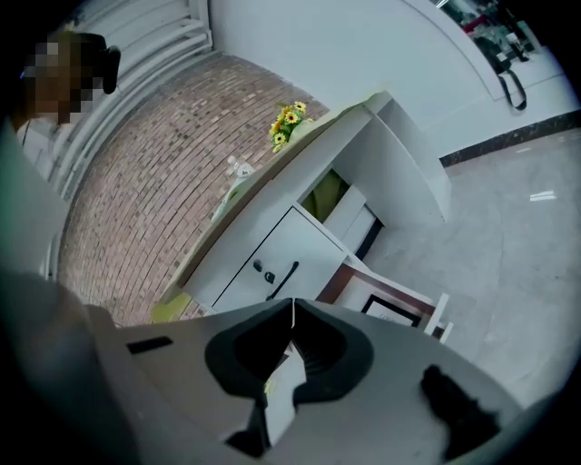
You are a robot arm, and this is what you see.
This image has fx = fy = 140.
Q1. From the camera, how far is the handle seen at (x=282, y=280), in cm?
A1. Roughly 30.4 cm.

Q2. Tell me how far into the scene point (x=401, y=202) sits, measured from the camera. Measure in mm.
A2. Roughly 650 mm.

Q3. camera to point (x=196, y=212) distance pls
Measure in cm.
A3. Roughly 74.0 cm.

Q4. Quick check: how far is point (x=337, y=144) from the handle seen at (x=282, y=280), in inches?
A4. Roughly 16.1 in.

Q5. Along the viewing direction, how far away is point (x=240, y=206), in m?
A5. Roughly 0.260 m.

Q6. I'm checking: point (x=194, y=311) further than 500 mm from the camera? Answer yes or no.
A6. Yes.

